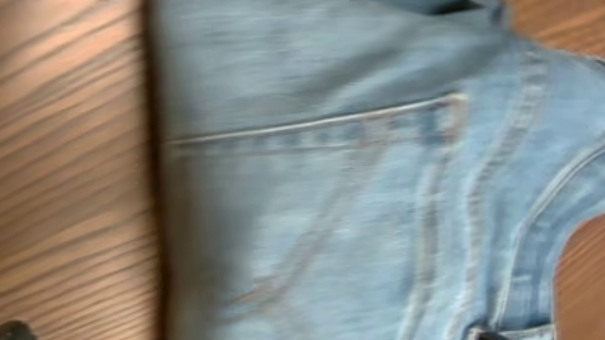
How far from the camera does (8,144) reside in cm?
18.3

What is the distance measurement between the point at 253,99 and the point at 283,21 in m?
0.034

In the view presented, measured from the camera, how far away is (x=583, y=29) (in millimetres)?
340

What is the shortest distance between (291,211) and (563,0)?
0.814ft

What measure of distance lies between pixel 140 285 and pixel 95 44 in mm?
113

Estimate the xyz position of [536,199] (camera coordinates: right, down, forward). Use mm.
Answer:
(138, 18, 301)

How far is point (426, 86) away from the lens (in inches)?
8.17

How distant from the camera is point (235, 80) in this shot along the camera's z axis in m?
0.185

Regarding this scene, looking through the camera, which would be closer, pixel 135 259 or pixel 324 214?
pixel 324 214

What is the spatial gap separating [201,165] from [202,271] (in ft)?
0.144

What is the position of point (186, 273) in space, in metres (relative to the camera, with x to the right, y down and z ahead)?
(-0.050, 0.044, 0.203)

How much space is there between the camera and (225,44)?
7.27 inches

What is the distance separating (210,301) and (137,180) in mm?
64

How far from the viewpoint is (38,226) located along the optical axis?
0.645ft

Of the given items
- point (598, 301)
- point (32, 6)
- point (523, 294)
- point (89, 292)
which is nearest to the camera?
point (32, 6)

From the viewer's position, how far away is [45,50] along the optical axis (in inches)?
7.15

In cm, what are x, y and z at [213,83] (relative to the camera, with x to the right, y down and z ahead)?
(-3.4, -3.3, 18.4)

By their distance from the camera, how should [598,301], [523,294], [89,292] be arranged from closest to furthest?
[89,292] → [523,294] → [598,301]

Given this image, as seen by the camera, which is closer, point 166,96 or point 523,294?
point 166,96

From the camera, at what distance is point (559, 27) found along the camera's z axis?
328 millimetres

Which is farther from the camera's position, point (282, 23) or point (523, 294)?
point (523, 294)

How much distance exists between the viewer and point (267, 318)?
19.5 cm

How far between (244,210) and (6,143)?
9.9 centimetres
